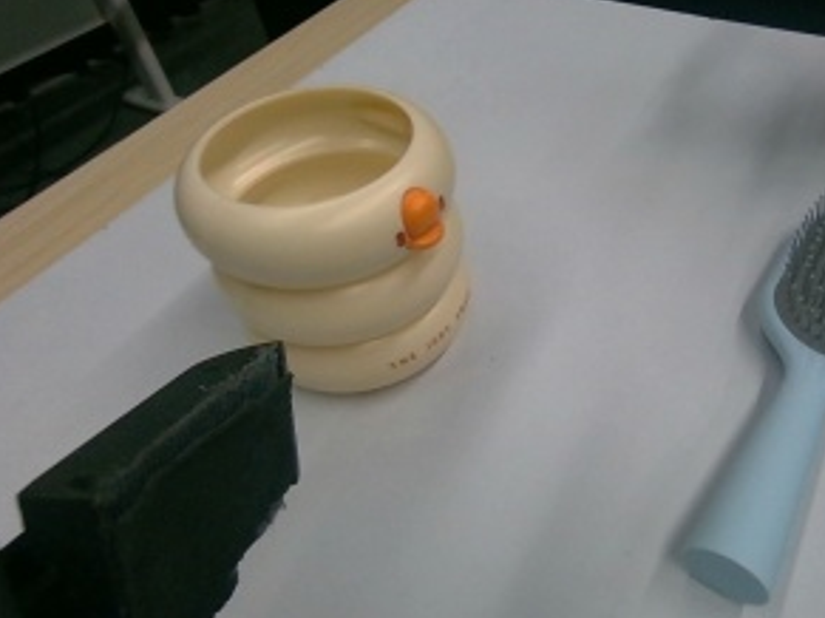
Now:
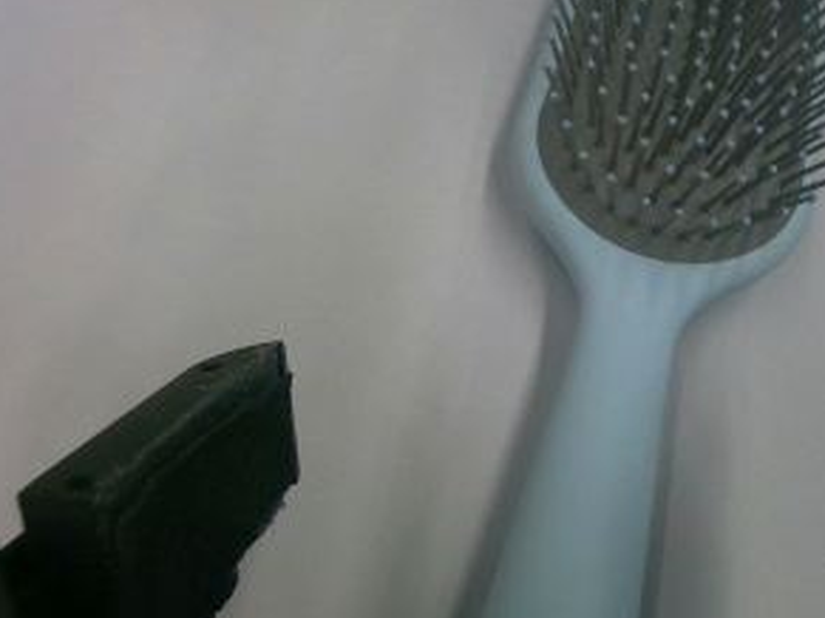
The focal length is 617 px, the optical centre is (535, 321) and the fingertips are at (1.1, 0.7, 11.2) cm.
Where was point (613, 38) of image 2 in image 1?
[819, 256]
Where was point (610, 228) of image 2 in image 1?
[806, 338]
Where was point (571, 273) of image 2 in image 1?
[782, 357]
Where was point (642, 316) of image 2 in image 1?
[814, 384]
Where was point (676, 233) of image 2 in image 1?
out of view
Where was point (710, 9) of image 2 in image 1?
out of view
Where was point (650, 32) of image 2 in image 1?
out of view
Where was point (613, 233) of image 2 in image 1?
[807, 341]
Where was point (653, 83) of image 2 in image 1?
out of view
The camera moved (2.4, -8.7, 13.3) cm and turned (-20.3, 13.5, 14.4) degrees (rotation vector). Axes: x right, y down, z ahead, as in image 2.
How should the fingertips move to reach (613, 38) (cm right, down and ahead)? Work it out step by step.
Same point in image 1: (819, 256)
Lens distortion: small
Corrected for the turn = (819, 256) rotated by (20.3, -13.5, -14.4) degrees = (627, -25)
Disparity in y = -25 - 38 = -63 px
Pixels from centre = -25 - 321 = -346 px
Depth = (focal length * move down - pixels from centre * move ahead) / disparity = (617 * (-8.7) - (-346) * 13.3) / (-63) = (-5367.9 - (-4601.8)) / (-63) = -766.1 / (-63) = 12.2 cm
Right of the camera = (x - centre x) * depth / focal length = (613 - 535) * 12.2 / 617 = 1.5 cm
Down from the camera = (y - centre y) * depth / focal length = (38 - 321) * 12.2 / 617 = -5.6 cm
Offset = (right, down, depth) - fingertips = (1.5, -5.6, 12.2) - (1.1, 0.7, 11.2) = (0.4, -6.3, 1.0) cm
Between the fingers? no
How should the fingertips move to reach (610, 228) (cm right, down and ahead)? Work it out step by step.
Same point in image 1: (806, 338)
Lens distortion: small
Corrected for the turn = (806, 338) rotated by (20.3, -13.5, -14.4) degrees = (627, 68)
Disparity in y = 68 - 228 = -160 px
Pixels from centre = 68 - 321 = -253 px
Depth = (focal length * move down - pixels from centre * move ahead) / disparity = (617 * (-8.7) - (-253) * 13.3) / (-160) = (-5367.9 - (-3364.9)) / (-160) = -2003 / (-160) = 12.5 cm
Right of the camera = (x - centre x) * depth / focal length = (610 - 535) * 12.5 / 617 = 1.5 cm
Down from the camera = (y - centre y) * depth / focal length = (228 - 321) * 12.5 / 617 = -1.9 cm
Offset = (right, down, depth) - fingertips = (1.5, -1.9, 12.5) - (1.1, 0.7, 11.2) = (0.4, -2.6, 1.3) cm
Between the fingers? no
